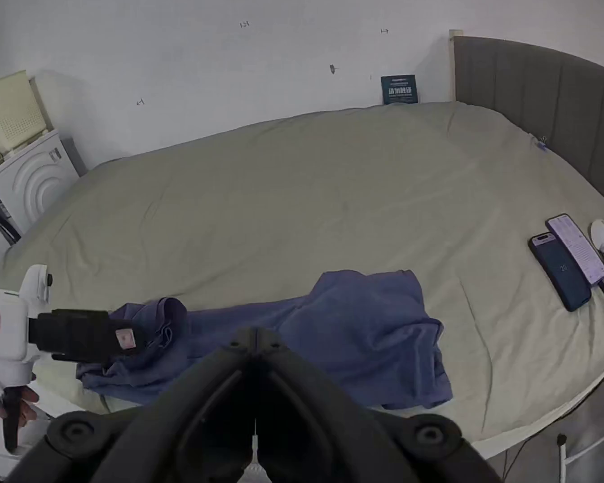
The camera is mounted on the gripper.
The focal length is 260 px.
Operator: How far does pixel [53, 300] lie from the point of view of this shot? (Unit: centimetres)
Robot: I'd estimate 36.9 cm.
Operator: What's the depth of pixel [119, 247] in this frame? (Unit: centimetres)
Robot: Approximately 47.8 cm.
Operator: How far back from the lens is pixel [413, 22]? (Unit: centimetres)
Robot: Close to 79.9 cm.
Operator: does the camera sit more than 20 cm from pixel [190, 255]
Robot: yes
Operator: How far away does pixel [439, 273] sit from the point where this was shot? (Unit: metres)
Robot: Approximately 0.334 m.
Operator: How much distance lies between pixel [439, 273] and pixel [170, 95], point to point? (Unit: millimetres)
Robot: About 1305 mm apart.
